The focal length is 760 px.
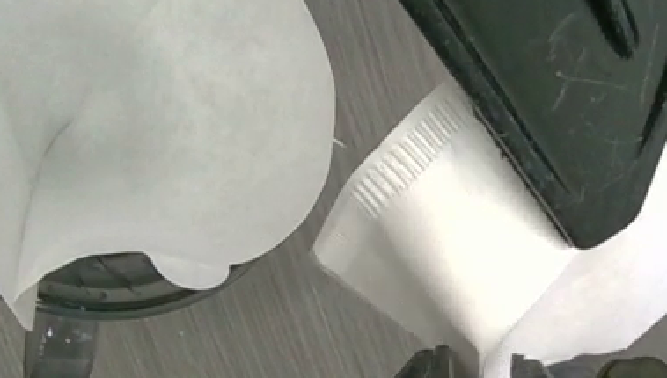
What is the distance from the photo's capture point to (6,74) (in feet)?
0.745

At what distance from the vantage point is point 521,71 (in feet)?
0.360

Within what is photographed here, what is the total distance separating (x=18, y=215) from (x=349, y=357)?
298mm

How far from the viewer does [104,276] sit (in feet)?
0.646

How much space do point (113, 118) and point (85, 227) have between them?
77 mm

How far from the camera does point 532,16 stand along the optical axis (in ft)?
0.346

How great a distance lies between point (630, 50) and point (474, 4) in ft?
0.087

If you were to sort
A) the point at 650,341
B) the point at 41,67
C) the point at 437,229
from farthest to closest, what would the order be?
1. the point at 650,341
2. the point at 41,67
3. the point at 437,229

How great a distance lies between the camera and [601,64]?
112mm

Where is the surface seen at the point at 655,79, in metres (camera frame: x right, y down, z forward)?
(0.050, -0.018, 0.115)

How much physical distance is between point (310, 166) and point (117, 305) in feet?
0.199

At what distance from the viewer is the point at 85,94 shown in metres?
0.261

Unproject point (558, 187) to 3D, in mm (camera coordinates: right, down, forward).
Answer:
(37, -1, 121)

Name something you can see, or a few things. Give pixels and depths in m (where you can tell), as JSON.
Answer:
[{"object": "filter", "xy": [477, 241], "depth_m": 0.129}, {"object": "clear dark dripper", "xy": [65, 303]}]

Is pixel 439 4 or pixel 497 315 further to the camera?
pixel 497 315

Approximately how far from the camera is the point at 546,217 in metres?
0.132

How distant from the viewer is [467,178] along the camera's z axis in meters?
0.126

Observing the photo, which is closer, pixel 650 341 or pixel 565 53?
pixel 565 53
